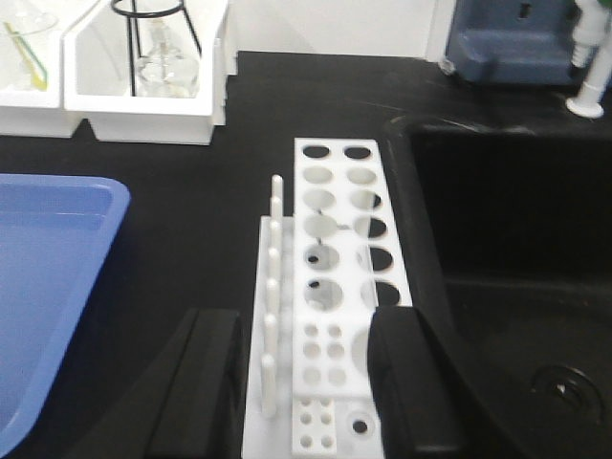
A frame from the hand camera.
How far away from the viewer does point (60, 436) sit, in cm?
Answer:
30.9 centimeters
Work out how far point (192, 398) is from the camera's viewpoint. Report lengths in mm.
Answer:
84 millimeters
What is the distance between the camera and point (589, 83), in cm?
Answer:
60.8 centimeters
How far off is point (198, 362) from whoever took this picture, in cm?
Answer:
9.4 centimeters
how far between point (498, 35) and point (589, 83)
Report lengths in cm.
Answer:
14.6 centimeters
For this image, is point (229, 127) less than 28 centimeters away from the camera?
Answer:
no
